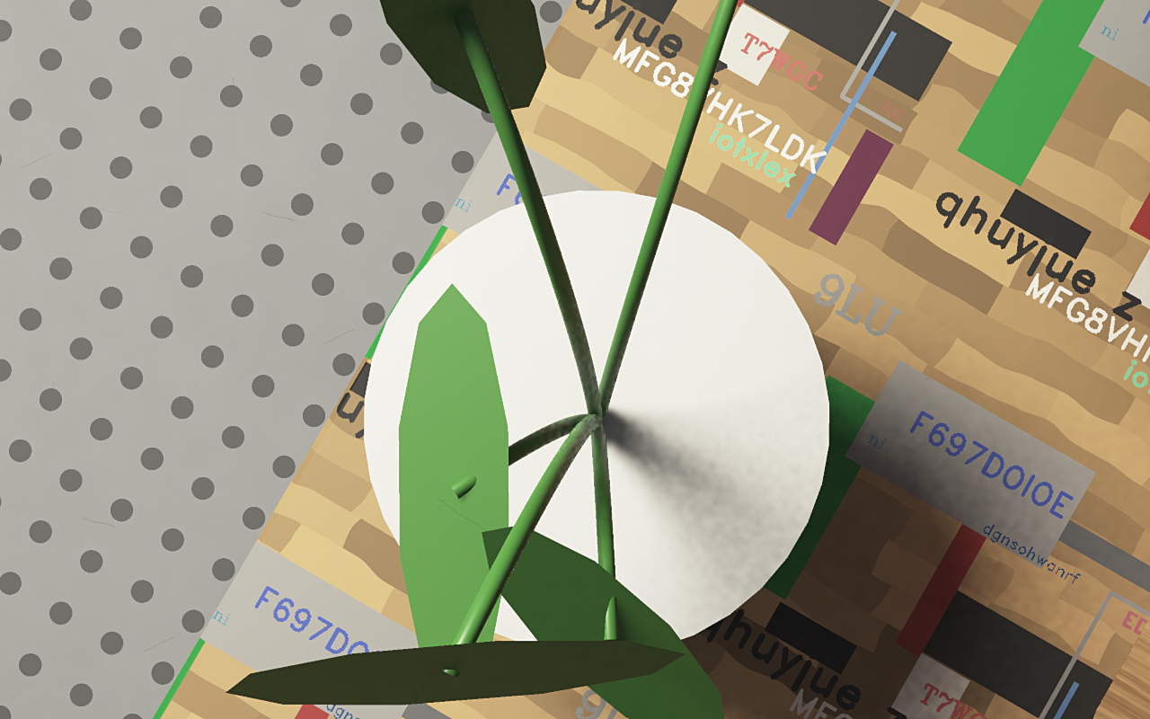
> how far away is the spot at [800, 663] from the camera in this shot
Looks like 0.800 m.
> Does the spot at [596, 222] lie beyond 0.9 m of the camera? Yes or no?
no
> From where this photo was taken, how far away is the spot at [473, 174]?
The camera is 0.813 m from the spot at [473, 174].
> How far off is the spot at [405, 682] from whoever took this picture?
Maybe 0.478 m.
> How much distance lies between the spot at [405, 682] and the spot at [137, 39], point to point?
Somewhere around 1.000 m.
